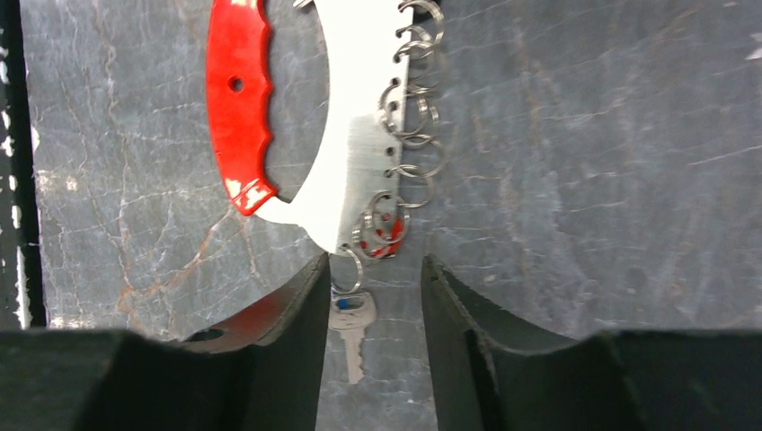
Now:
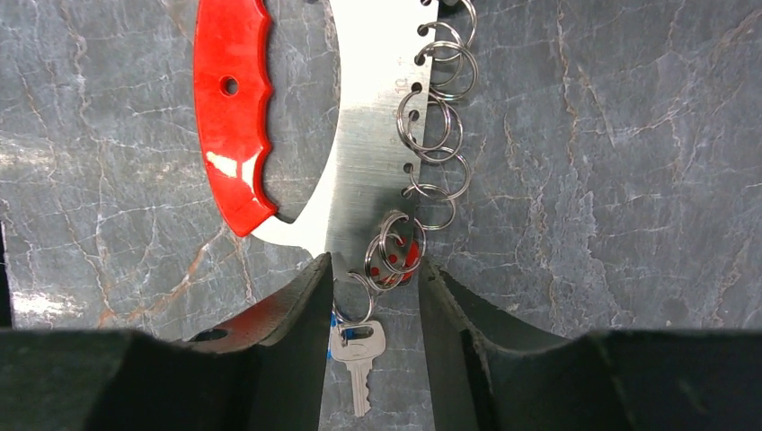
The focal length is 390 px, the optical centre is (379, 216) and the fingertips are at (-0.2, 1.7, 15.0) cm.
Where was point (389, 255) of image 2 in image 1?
[376, 229]
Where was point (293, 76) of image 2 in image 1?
[290, 76]
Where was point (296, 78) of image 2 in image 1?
[293, 77]
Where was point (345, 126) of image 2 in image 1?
[334, 116]
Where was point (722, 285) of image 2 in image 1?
[676, 255]
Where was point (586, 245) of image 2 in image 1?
[552, 220]
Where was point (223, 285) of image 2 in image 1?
[229, 262]
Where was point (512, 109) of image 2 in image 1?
[479, 100]
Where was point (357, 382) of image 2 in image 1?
[350, 351]
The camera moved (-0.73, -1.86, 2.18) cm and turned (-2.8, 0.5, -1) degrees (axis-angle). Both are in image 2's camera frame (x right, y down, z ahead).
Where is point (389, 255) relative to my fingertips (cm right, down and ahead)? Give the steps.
In image 1: (376, 229)
Lens distortion: small
Without the rotation = (376, 229) rotated by (2.8, -0.5, 1) degrees = (373, 210)
Parallax in y = 210 - 255 = -45 px
Pixels from centre = 210 - 216 = -6 px
Depth = (focal length * move down - pixels from centre * move ahead) / parallax = (390 * (-1.86) - (-6) * 2.18) / (-45) = (-725.4 - (-13.08)) / (-45) = -712.32 / (-45) = 15.8 cm
Right of the camera = (x - centre x) * depth / focal length = (389 - 379) * 15.8 / 390 = 0.4 cm
Down from the camera = (y - centre y) * depth / focal length = (255 - 216) * 15.8 / 390 = 1.6 cm
Offset = (right, down, depth) - fingertips = (0.4, 1.6, 15.8) - (-0.2, 1.7, 15.0) = (0.6, -0.1, 0.8) cm
Between the fingers? maybe
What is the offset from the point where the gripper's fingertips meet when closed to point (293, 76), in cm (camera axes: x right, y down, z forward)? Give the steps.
In image 1: (290, 76)
Lens distortion: small
Without the rotation = (290, 76) rotated by (2.8, -0.5, 1) degrees = (287, 52)
Parallax in y = 52 - 76 = -24 px
Pixels from centre = 52 - 216 = -164 px
Depth = (focal length * move down - pixels from centre * move ahead) / parallax = (390 * (-1.86) - (-164) * 2.18) / (-24) = (-725.4 - (-357.52)) / (-24) = -367.88 / (-24) = 15.3 cm
Right of the camera = (x - centre x) * depth / focal length = (293 - 379) * 15.3 / 390 = -3.4 cm
Down from the camera = (y - centre y) * depth / focal length = (76 - 216) * 15.3 / 390 = -5.5 cm
Offset = (right, down, depth) - fingertips = (-3.4, -5.5, 15.3) - (-0.2, 1.7, 15.0) = (-3.2, -7.2, 0.3) cm
Between the fingers? no
